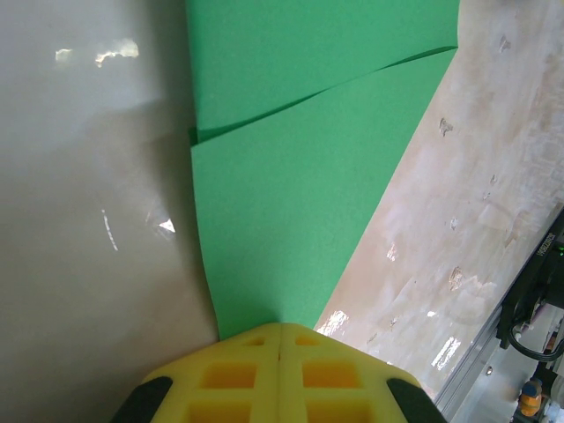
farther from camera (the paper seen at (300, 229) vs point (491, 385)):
point (491, 385)
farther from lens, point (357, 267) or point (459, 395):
point (459, 395)
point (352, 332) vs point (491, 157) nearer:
point (352, 332)
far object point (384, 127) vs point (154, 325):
point (384, 127)
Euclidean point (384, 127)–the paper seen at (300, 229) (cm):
3.9
